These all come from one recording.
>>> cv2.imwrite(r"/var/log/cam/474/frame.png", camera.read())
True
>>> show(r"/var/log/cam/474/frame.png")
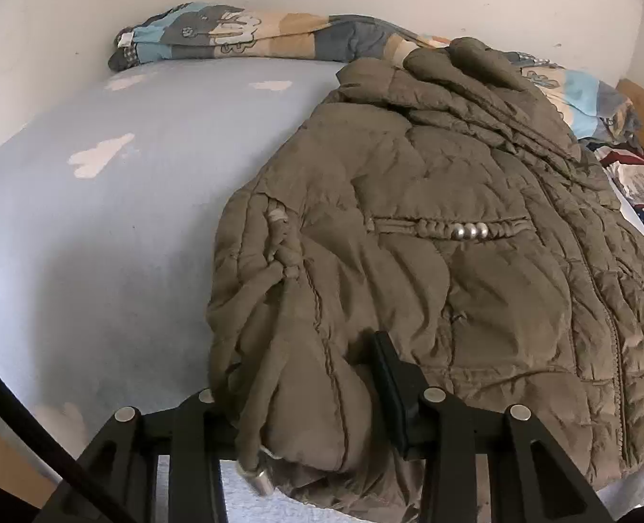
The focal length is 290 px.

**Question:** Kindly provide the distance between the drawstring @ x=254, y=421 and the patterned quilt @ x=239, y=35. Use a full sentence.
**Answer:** The drawstring @ x=254, y=421 and the patterned quilt @ x=239, y=35 are 80.4 cm apart.

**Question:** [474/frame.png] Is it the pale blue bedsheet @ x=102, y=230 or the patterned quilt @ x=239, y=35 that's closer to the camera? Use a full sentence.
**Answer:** For the pale blue bedsheet @ x=102, y=230 versus the patterned quilt @ x=239, y=35, closer to the camera is the pale blue bedsheet.

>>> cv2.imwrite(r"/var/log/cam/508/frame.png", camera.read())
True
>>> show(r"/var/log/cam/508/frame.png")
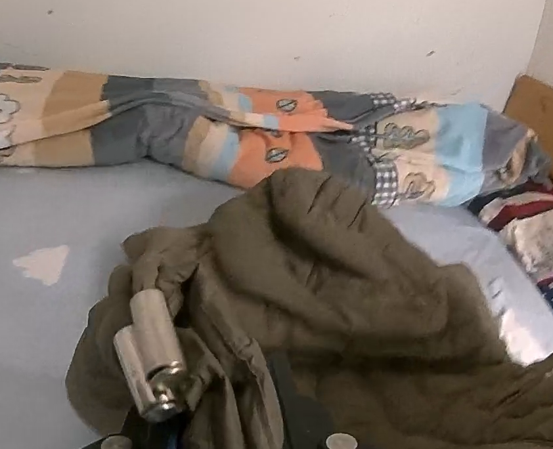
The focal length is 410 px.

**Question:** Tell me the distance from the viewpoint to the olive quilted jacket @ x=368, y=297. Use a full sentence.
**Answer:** Along the camera's viewing axis, the olive quilted jacket @ x=368, y=297 is 39.5 cm out.

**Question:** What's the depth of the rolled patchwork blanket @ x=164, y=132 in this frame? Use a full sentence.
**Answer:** The distance between the lens and the rolled patchwork blanket @ x=164, y=132 is 70.7 cm.

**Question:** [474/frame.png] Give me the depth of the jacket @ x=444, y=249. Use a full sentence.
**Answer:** Measured from the camera, the jacket @ x=444, y=249 is 16.1 cm away.

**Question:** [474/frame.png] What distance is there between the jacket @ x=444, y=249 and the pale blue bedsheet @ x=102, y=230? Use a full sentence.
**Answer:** Between the jacket @ x=444, y=249 and the pale blue bedsheet @ x=102, y=230, the distance is 24.3 cm.

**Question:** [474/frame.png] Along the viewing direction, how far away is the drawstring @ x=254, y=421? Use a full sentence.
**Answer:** From where the picture was taken, the drawstring @ x=254, y=421 is about 7.0 cm away.

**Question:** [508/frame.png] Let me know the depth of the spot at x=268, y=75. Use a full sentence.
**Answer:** The spot at x=268, y=75 lies at roughly 114.1 cm from the camera.

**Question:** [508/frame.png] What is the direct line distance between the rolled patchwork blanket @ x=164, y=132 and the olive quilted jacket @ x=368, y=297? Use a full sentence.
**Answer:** A string stretched from the rolled patchwork blanket @ x=164, y=132 to the olive quilted jacket @ x=368, y=297 would measure 49.0 cm.

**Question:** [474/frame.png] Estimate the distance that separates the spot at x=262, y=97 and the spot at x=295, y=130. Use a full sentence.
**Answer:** The segment joining the spot at x=262, y=97 and the spot at x=295, y=130 has a length of 13.6 cm.

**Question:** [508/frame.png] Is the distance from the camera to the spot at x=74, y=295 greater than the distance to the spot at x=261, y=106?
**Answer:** Nope

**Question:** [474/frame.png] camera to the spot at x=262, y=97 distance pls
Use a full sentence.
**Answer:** From the lens, the spot at x=262, y=97 is about 37.7 cm away.

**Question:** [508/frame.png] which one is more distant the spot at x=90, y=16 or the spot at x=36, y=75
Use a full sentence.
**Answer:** Measured from the camera, the farther of the spot at x=90, y=16 and the spot at x=36, y=75 is the spot at x=90, y=16.

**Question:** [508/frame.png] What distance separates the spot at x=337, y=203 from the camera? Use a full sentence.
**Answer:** The camera is separated from the spot at x=337, y=203 by 45.9 cm.

